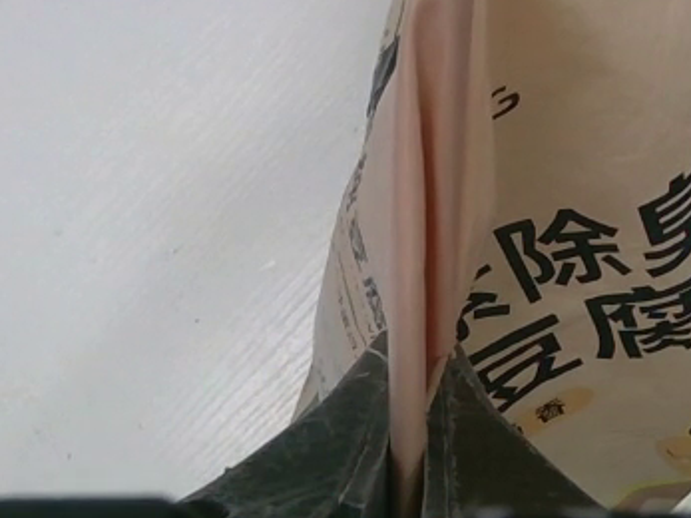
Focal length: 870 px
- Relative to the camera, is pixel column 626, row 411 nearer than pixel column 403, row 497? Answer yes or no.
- No.
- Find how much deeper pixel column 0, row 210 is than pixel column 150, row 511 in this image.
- 367mm.
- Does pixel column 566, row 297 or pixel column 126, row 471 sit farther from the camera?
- Pixel column 126, row 471.
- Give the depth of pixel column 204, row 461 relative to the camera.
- 375mm.
